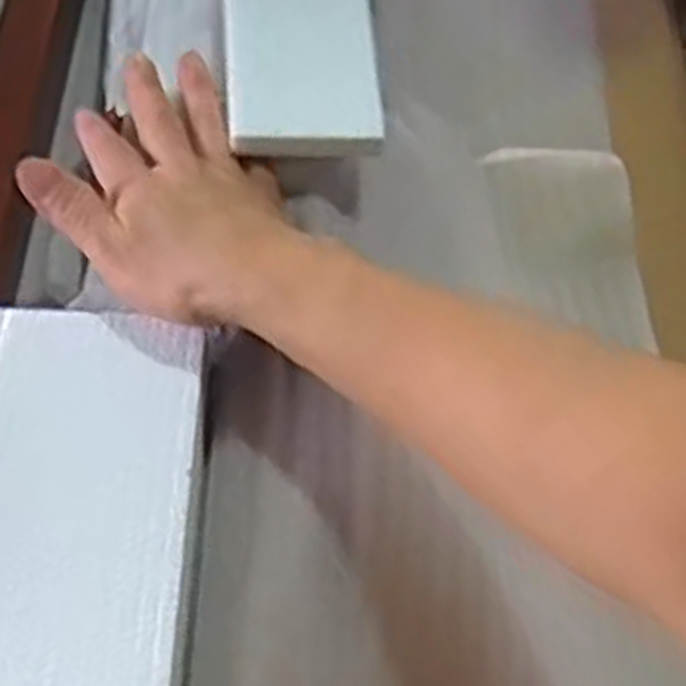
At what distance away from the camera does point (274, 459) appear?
442mm

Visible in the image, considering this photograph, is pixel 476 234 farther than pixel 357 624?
Yes

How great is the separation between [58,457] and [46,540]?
34mm

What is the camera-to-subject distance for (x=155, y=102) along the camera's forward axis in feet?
1.675

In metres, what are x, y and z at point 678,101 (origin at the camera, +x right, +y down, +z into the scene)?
(0.243, -0.175, 0.820)

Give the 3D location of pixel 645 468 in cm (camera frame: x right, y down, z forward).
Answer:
(8.9, 3.7, 33.1)

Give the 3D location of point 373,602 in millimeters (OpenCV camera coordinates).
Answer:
(12, 101, 435)

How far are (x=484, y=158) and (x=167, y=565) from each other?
413 mm

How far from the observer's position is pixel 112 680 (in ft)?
1.252

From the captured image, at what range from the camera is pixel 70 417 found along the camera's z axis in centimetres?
43.7

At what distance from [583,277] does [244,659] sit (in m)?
0.372

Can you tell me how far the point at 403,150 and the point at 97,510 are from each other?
281 mm

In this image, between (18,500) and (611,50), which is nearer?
(18,500)

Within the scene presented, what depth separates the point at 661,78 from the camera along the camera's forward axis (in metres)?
0.811

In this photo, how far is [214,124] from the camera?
1.656 ft

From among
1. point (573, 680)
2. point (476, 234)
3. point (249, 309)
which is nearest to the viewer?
point (249, 309)

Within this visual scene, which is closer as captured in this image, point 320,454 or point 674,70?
point 320,454

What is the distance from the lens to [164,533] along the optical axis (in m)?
0.411

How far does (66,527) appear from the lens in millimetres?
412

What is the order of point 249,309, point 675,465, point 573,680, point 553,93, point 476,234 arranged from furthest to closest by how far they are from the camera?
point 553,93
point 476,234
point 573,680
point 249,309
point 675,465

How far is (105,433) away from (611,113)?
47.1 centimetres

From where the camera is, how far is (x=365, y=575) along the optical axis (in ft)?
1.433

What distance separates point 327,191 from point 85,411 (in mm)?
161
